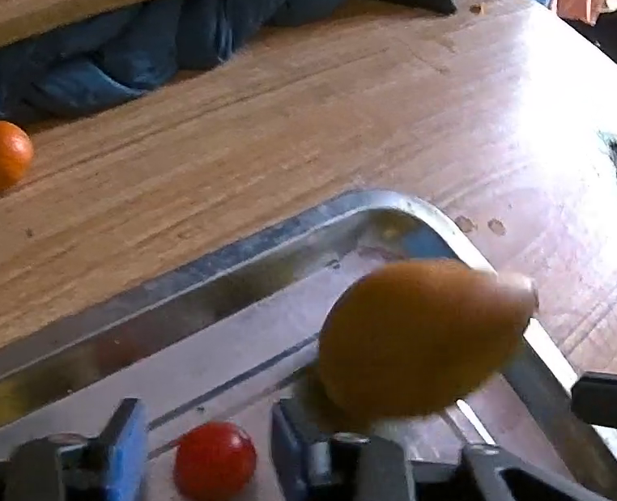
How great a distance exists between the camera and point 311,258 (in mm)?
236

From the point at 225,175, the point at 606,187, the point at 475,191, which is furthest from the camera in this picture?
the point at 606,187

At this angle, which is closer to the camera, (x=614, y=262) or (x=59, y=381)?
(x=59, y=381)

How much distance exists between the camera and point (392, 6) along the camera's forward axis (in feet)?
1.223

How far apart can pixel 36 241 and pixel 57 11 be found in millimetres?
95

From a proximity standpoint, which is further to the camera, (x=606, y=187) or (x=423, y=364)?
(x=606, y=187)

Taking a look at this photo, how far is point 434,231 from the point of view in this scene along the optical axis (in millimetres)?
248

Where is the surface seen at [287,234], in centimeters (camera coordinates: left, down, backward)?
(0.8, -0.6, -23.1)

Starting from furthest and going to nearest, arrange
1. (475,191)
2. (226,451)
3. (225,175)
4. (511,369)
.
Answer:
(475,191), (225,175), (511,369), (226,451)

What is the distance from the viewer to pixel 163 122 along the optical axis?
272 millimetres

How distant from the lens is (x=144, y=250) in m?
0.231

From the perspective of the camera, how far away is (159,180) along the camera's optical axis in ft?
0.824

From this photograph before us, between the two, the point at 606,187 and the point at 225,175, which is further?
the point at 606,187

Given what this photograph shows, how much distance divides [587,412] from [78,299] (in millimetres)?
186

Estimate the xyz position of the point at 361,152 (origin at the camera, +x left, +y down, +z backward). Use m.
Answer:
(-0.026, -0.047, -0.286)

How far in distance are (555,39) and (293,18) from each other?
8.10 inches

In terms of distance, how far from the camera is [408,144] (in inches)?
11.65

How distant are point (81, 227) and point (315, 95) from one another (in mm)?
140

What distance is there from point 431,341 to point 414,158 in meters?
0.138

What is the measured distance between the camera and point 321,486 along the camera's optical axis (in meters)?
0.104

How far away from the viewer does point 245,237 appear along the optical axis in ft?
0.742

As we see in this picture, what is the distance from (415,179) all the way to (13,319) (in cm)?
18.9

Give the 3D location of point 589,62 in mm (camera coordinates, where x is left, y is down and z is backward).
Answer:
(-211, -136, -391)
